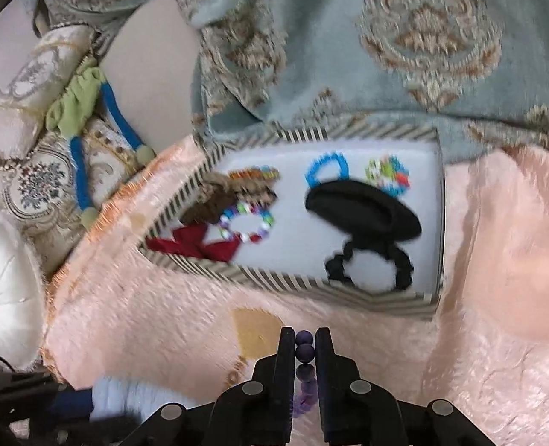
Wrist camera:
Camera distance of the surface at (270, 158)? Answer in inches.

15.6 inches

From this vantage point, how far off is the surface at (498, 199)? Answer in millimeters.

180 millimeters

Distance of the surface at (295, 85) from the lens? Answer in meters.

0.414 meters

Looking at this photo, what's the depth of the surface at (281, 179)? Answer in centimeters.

34.3 centimeters

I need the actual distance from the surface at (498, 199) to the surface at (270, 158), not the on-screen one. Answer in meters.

0.310 meters

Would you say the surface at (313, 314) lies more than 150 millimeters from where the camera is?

yes

